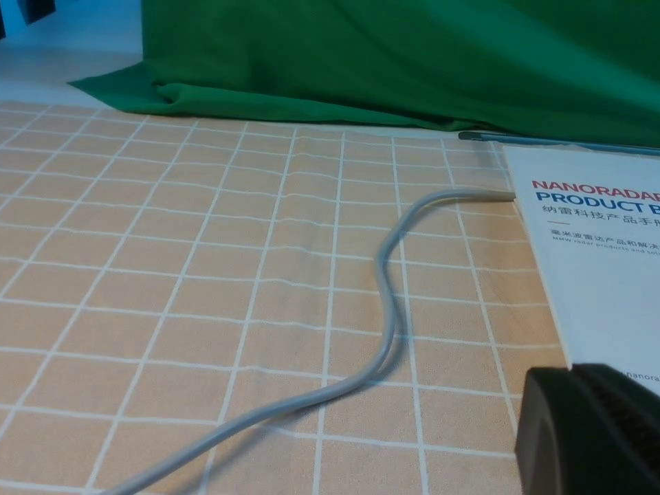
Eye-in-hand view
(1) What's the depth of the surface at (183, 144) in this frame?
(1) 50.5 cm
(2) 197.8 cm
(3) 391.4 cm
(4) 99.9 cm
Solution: 1
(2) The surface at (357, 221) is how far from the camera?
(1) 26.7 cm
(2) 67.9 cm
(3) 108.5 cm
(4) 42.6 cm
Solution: 4
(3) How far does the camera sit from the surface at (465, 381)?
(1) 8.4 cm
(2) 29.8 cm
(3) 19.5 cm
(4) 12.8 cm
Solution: 2
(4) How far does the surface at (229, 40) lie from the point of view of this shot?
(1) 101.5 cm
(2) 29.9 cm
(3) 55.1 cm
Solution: 3
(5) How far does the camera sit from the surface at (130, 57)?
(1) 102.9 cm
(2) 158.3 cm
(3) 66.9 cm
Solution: 3
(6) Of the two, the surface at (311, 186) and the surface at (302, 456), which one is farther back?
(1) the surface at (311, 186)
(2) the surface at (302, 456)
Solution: 1
